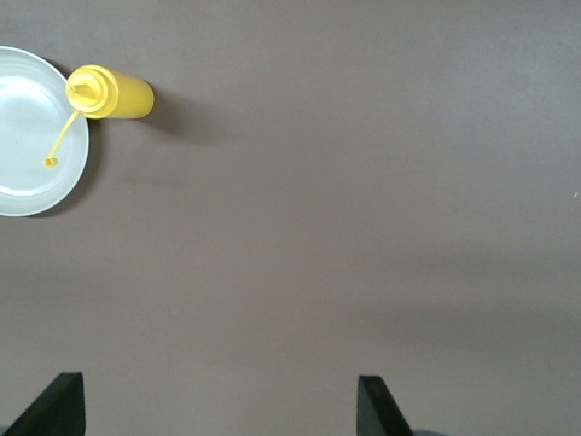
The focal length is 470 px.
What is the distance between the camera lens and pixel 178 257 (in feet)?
1.938

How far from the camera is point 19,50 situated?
1.683ft

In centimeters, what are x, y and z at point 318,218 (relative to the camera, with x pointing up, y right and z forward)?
(0.0, 3.3, 58.1)

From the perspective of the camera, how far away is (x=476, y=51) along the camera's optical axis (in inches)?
21.39

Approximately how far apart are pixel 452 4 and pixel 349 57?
12.6 cm

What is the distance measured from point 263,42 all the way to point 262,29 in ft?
0.048

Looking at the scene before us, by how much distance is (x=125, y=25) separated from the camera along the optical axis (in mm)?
530

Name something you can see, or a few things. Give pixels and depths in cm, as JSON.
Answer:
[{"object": "beige-white plate", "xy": [0, 128], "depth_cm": 54.8}, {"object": "yellow squeeze bottle", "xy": [111, 92], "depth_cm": 42.0}]

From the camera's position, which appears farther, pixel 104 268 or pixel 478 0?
pixel 104 268

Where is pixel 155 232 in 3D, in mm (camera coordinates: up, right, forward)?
(-18, -172, 583)

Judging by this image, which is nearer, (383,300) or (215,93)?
(215,93)

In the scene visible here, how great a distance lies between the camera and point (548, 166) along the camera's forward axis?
572 mm

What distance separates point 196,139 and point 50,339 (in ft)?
1.127

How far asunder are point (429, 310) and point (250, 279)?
23.1 centimetres

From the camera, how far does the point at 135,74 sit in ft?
1.777

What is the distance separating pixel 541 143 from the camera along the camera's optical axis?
1.856ft

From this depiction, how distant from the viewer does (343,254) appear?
59.1cm
